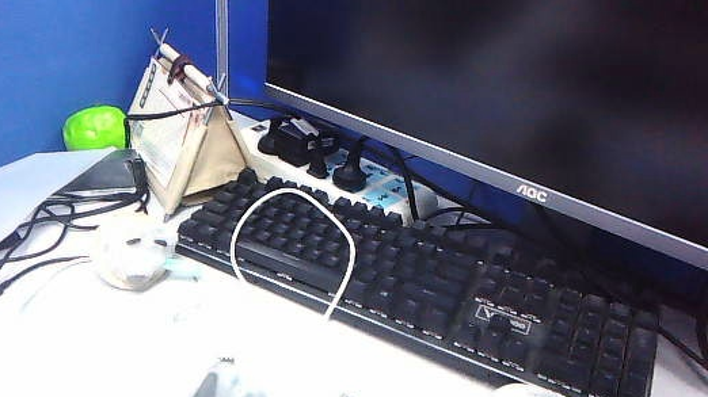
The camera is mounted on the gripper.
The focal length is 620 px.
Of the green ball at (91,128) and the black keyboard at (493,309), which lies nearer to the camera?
black keyboard
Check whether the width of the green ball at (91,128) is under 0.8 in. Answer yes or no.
no
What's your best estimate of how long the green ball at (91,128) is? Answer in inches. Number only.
2.9
